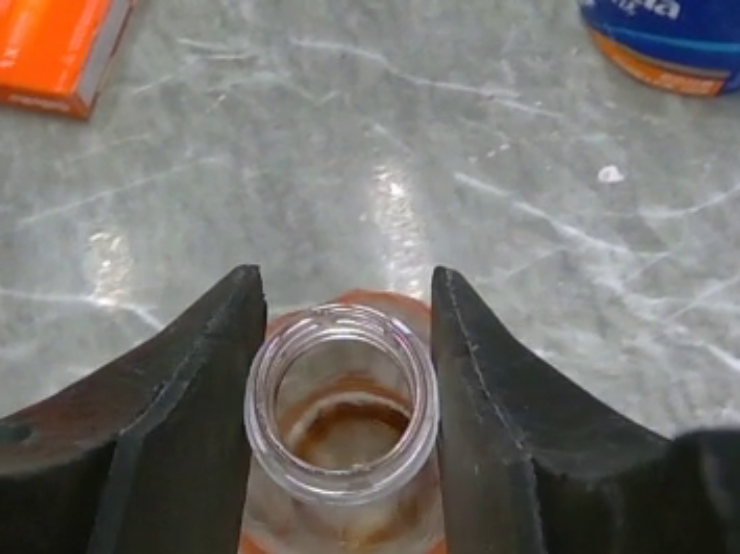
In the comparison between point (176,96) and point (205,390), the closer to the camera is point (205,390).
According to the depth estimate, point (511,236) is 36 cm from the camera.
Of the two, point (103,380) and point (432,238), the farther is point (432,238).
